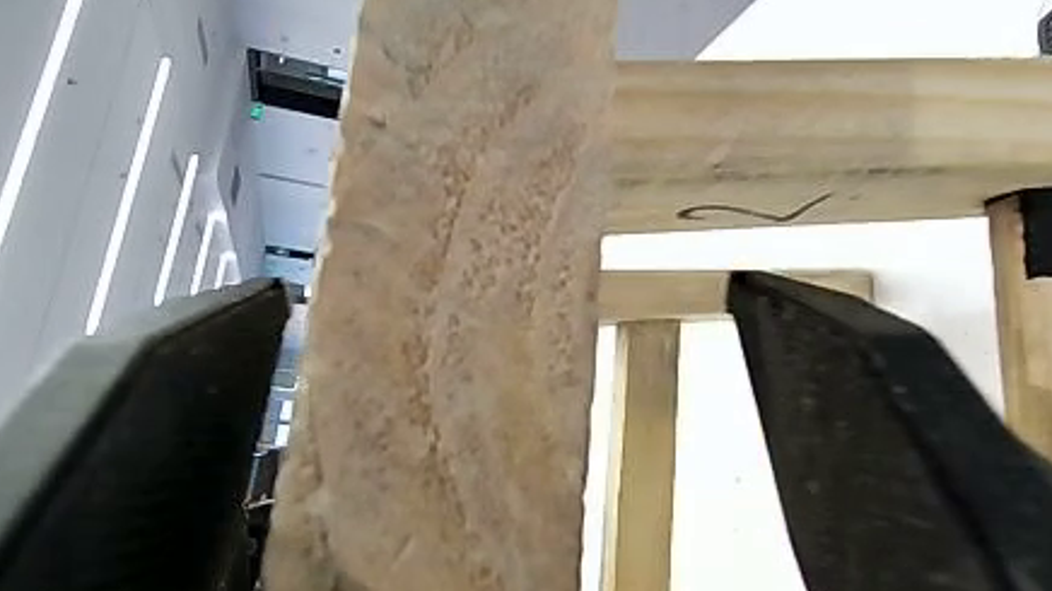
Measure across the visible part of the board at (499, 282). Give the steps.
Physical size ≈ 3.1 cm
Edge pixels: (321, 252), (597, 299)
Size in the image = √((597 − 321)² + (299 − 252)²) = 280 px
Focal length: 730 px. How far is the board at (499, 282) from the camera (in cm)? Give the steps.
Distance = focal length × physical size / size in the image = 730 × 3.1 / 280 = 8.1 cm
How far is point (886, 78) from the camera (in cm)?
10.5
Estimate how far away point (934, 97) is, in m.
0.105
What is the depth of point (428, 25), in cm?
8.6
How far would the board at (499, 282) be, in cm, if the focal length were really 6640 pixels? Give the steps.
Distance = focal length × physical size / size in the image = 6640 × 3.1 / 280 = 73.5 cm
